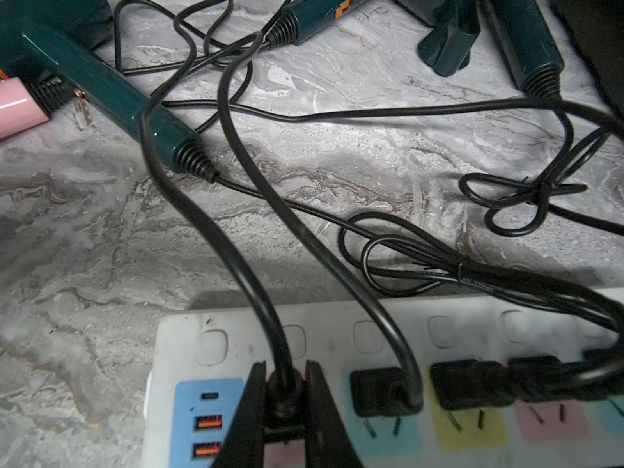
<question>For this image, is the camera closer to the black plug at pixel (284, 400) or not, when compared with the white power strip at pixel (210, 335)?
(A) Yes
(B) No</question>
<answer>A</answer>
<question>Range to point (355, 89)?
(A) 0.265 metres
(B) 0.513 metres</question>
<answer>A</answer>
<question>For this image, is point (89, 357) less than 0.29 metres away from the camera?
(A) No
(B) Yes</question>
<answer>B</answer>
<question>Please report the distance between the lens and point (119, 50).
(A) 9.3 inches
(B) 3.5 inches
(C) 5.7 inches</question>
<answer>A</answer>
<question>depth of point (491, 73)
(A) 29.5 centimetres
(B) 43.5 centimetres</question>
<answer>A</answer>
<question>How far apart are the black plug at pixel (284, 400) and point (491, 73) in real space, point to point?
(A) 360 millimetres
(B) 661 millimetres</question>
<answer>A</answer>
